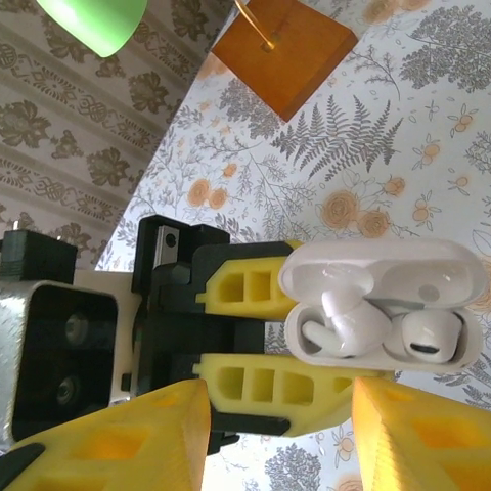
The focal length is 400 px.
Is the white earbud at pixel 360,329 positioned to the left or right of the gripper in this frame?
Pretty sure it's right.
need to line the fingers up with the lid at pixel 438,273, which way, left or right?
I'm going with right.
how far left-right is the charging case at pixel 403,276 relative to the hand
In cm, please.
Roughly 3.6 centimeters right for the charging case at pixel 403,276.
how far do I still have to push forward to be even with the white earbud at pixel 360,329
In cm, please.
Estimated 2.5 centimeters.
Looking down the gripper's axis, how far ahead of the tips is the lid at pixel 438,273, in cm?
Still 3.0 centimeters.
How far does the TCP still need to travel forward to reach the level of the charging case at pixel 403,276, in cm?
Around 3.2 centimeters to go.
